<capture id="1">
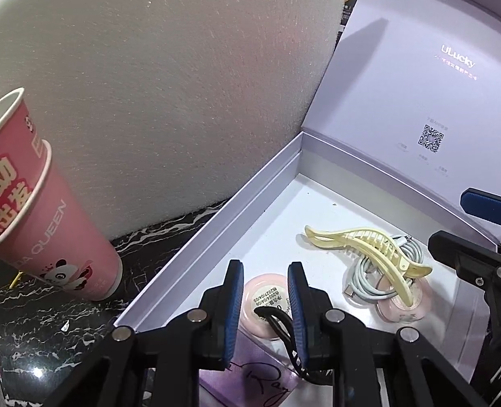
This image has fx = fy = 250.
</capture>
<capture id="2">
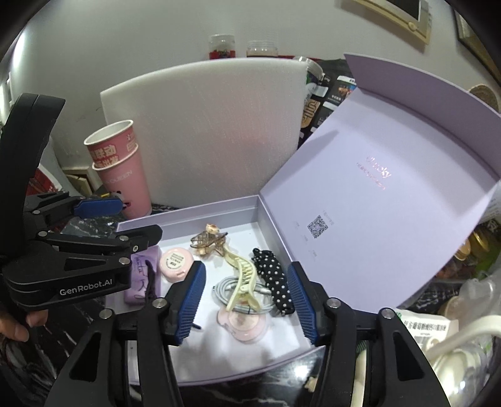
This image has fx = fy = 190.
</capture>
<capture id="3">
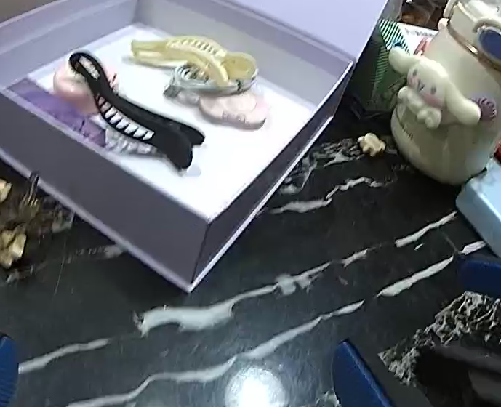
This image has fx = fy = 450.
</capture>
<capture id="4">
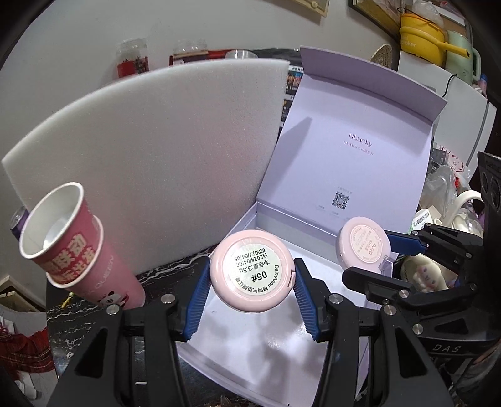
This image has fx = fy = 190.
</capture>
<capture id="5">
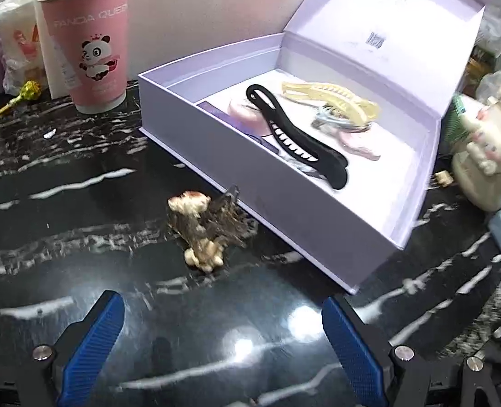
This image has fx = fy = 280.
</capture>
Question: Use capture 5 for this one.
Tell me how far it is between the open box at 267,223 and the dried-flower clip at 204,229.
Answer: 57 mm.

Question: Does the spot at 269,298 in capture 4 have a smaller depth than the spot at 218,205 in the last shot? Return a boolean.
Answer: True

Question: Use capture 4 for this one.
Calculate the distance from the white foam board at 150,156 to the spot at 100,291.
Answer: 145 mm.

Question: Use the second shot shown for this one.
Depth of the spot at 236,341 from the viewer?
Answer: 187 mm.

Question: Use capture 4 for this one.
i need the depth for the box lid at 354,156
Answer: 223 mm.

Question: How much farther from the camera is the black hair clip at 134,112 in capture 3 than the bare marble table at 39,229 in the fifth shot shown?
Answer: 111 mm.

